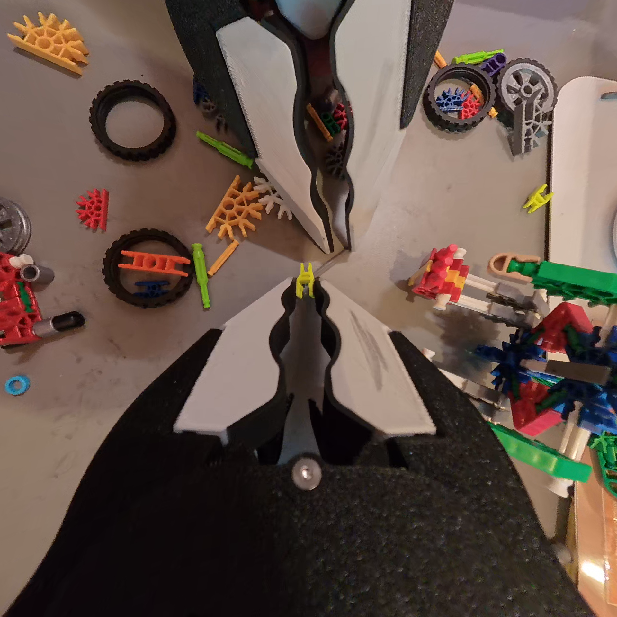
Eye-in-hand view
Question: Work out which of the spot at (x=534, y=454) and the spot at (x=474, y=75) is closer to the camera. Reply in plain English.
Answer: Between the spot at (x=534, y=454) and the spot at (x=474, y=75), the one closer to the camera is the spot at (x=534, y=454).

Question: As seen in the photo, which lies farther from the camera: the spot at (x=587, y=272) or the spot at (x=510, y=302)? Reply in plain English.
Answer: Out of the spot at (x=587, y=272) and the spot at (x=510, y=302), the one further from the camera is the spot at (x=510, y=302).

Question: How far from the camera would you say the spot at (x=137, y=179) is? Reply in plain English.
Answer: Seen from the camera, the spot at (x=137, y=179) lies at a depth of 15 cm.

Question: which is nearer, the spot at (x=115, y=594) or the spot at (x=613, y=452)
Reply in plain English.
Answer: Comparing the spot at (x=115, y=594) with the spot at (x=613, y=452), the nearer to the camera is the spot at (x=115, y=594).

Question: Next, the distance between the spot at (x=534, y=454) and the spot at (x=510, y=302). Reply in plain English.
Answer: The actual distance between the spot at (x=534, y=454) and the spot at (x=510, y=302) is close to 9 cm.

